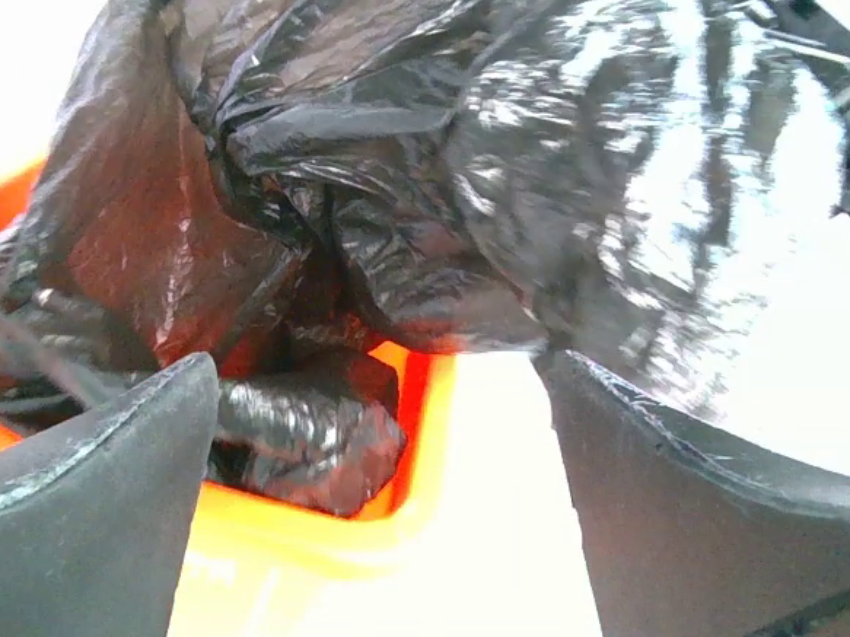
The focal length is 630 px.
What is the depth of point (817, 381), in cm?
75.8
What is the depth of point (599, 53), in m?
0.19
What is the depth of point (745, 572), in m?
0.07
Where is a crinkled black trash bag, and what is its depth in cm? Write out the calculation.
Location: (452, 145)
Opposite edges: (12, 225), (814, 225)
Size in the image = 814 - 12 = 802 px
Physical size ≈ 26.1 cm
Distance from the camera = focal length * physical size / size in the image = 630 * 26.1 / 802 = 20.5 cm
